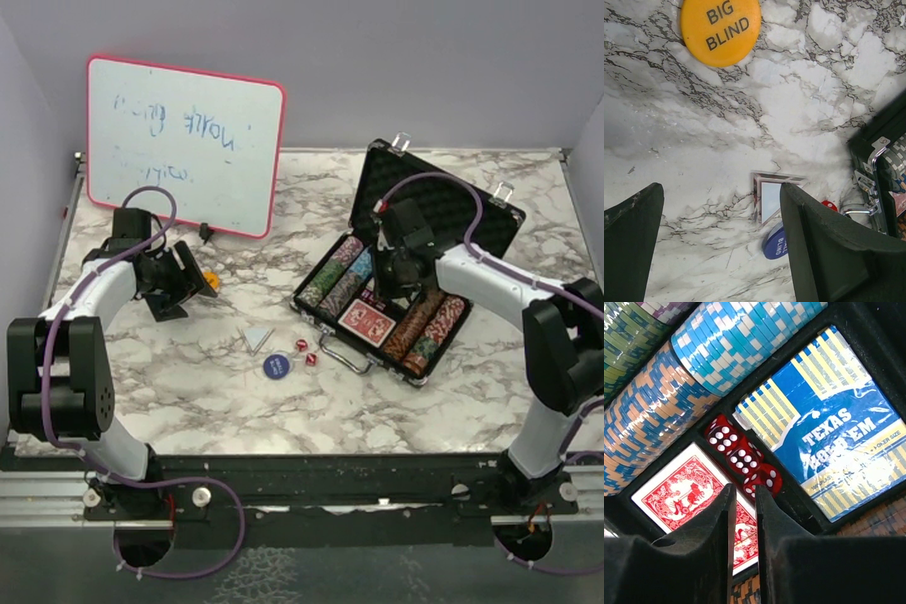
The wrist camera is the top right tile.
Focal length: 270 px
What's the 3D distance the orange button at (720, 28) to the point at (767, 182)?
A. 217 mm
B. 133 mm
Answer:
B
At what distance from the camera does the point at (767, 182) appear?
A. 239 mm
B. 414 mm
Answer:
A
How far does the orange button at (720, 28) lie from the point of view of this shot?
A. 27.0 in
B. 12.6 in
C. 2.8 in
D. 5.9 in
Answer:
D
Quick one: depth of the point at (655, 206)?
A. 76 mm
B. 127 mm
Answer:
B
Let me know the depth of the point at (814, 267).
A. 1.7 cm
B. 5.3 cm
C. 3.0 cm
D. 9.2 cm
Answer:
D
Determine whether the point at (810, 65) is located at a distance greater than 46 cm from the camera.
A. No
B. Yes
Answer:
A
